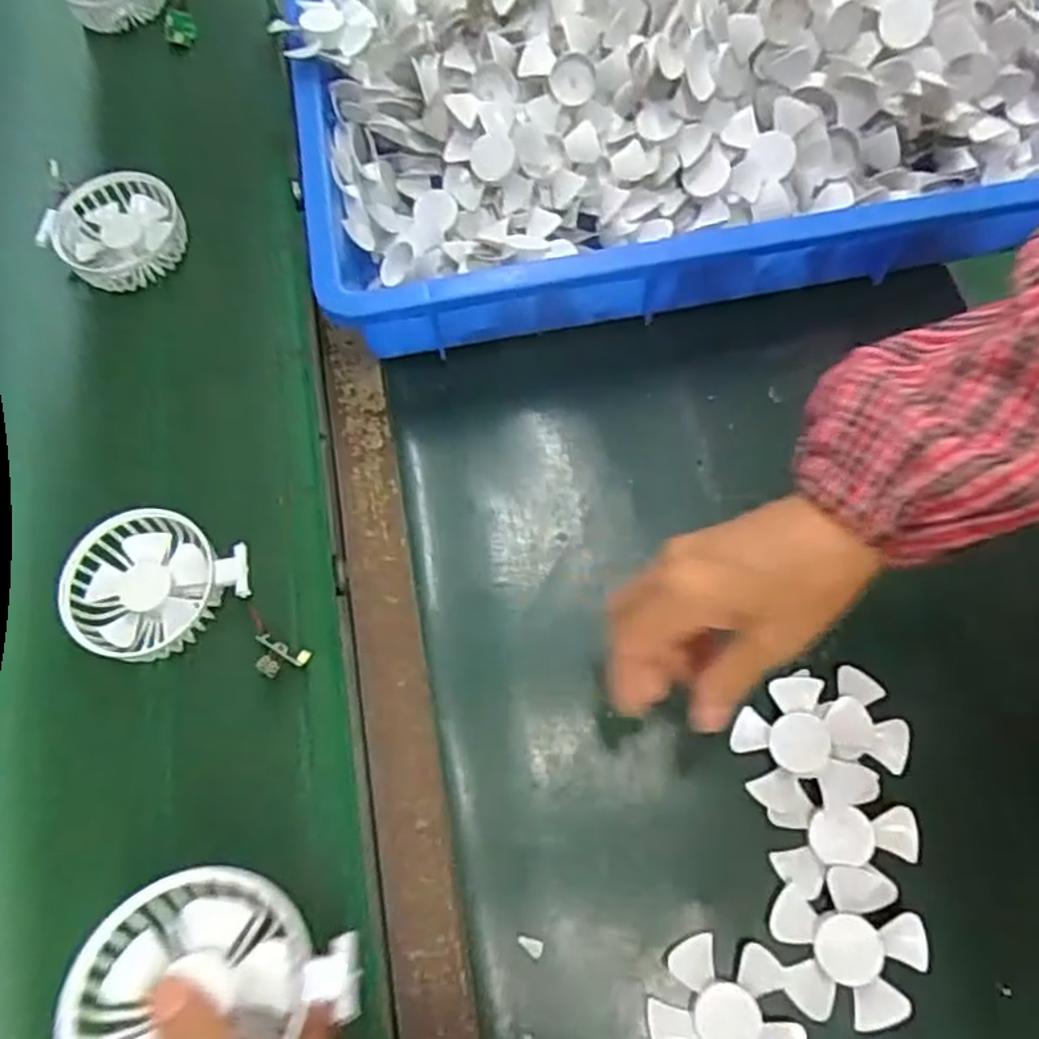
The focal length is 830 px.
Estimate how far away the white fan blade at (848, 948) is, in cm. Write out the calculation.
Endpoints: (769, 923), (928, 964)
True span ≈ 8.1 cm
Apparent span = √((928 − 769)² + (964 − 923)²) = 164 px
Distance = focal length × true span / apparent span = 830 × 8.1 / 164 = 41.0 cm
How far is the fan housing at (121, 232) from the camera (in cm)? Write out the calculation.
Endpoints: (35, 237), (189, 237)
True span ≈ 11.3 cm
Apparent span = 189 − 35 = 154 px
Distance = focal length × true span / apparent span = 830 × 11.3 / 154 = 60.9 cm
